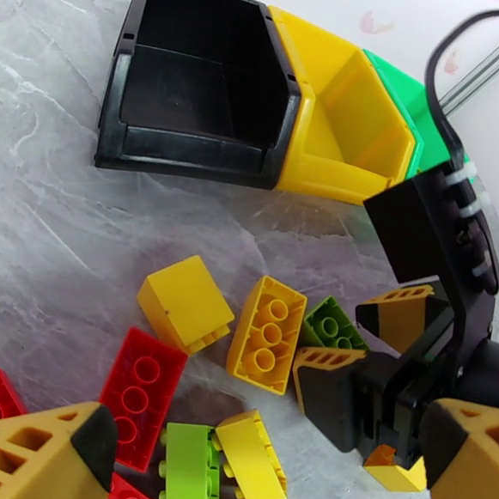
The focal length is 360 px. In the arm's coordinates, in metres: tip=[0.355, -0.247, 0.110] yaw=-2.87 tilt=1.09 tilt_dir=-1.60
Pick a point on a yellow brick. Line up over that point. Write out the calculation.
Yellow brick: pixel (253, 464)
Spot straight below the gripper: (197, 429)
Offset right in the image: about 0.030 m
Offset up in the image: about -0.017 m
Image right, in the arm's axes = (cos(yaw), sin(yaw)) = (cos(-2.87), sin(-2.87)) = (-0.963, -0.268)
Image up, in the arm's axes = (-sin(yaw), cos(yaw)) = (0.268, -0.963)
Move = offset right * image right + offset up * image up = 0.030 * (-0.963, -0.268) + (-0.017) * (0.268, -0.963) = (-0.033, 0.008) m
New position = tip + move = (0.355, -0.247) + (-0.033, 0.008) = (0.322, -0.239) m
Distance to move = sqrt((-0.033)^2 + 0.008^2) = 0.034 m
Lined up before the move (within 0.02 m)? 0.034 >= 0.02, so no
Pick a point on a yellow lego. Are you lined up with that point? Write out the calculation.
Yellow lego: pixel (186, 310)
Spot straight below the gripper: (197, 429)
Offset right in the image: about -0.008 m
Offset up in the image: about 0.057 m
Image right, in the arm's axes = (cos(yaw), sin(yaw)) = (cos(-2.87), sin(-2.87)) = (-0.963, -0.268)
Image up, in the arm's axes = (-sin(yaw), cos(yaw)) = (0.268, -0.963)
Move = offset right * image right + offset up * image up = -0.008 * (-0.963, -0.268) + 0.057 * (0.268, -0.963) = (0.023, -0.053) m
New position = tip + move = (0.355, -0.247) + (0.023, -0.053) = (0.378, -0.300) m
Distance to move = sqrt(0.023^2 + (-0.053)^2) = 0.058 m
Lined up (within 0.02 m)? 0.058 >= 0.02, so no
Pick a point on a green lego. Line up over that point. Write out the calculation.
Green lego: pixel (189, 467)
Spot straight below the gripper: (197, 429)
Offset right in the image: about -0.002 m
Offset up in the image: about -0.019 m
Image right, in the arm's axes = (cos(yaw), sin(yaw)) = (cos(-2.87), sin(-2.87)) = (-0.963, -0.268)
Image up, in the arm's axes = (-sin(yaw), cos(yaw)) = (0.268, -0.963)
Move = offset right * image right + offset up * image up = -0.002 * (-0.963, -0.268) + (-0.019) * (0.268, -0.963) = (-0.003, 0.019) m
New position = tip + move = (0.355, -0.247) + (-0.003, 0.019) = (0.352, -0.228) m
Distance to move = sqrt((-0.003)^2 + 0.019^2) = 0.019 m
Lined up before the move (within 0.02 m)? 0.019 < 0.02, so yes
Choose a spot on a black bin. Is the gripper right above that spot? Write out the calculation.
Black bin: pixel (203, 94)
Spot straight below the gripper: (197, 429)
Offset right in the image: about -0.015 m
Offset up in the image: about 0.255 m
Image right, in the arm's axes = (cos(yaw), sin(yaw)) = (cos(-2.87), sin(-2.87)) = (-0.963, -0.268)
Image up, in the arm's axes = (-sin(yaw), cos(yaw)) = (0.268, -0.963)
Move = offset right * image right + offset up * image up = -0.015 * (-0.963, -0.268) + 0.255 * (0.268, -0.963) = (0.083, -0.242) m
New position = tip + move = (0.355, -0.247) + (0.083, -0.242) = (0.438, -0.489) m
Distance to move = sqrt(0.083^2 + (-0.242)^2) = 0.256 m
Lined up (within 0.02 m)? 0.256 >= 0.02, so no
